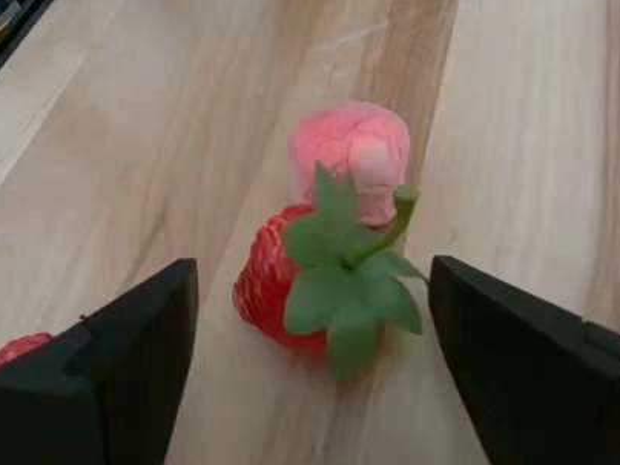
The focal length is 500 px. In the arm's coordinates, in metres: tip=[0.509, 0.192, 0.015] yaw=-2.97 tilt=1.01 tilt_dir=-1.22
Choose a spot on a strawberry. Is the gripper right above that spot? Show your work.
Strawberry: at (301, 283)
Where the gripper would land: (311, 277)
Offset right in the image ≈ 0.001 m
Offset up in the image ≈ -0.008 m
Image right, in the arm's axes = (cos(yaw), sin(yaw)) = (cos(-2.97), sin(-2.97)) = (-0.985, -0.171)
Image up, in the arm's axes = (-sin(yaw), cos(yaw)) = (0.171, -0.985)
Move = offset right × image right + offset up × image up = 0.001 × (-0.985, -0.171) + (-0.008) × (0.171, -0.985) = (-0.002, 0.008) m
Goal = tip + move = (0.509, 0.192) + (-0.002, 0.008) = (0.507, 0.200) m
Length of the move = √((-0.002)² + 0.008²) = 0.008 m
Lined up (within 0.02 m)? 0.008 < 0.02, so yes
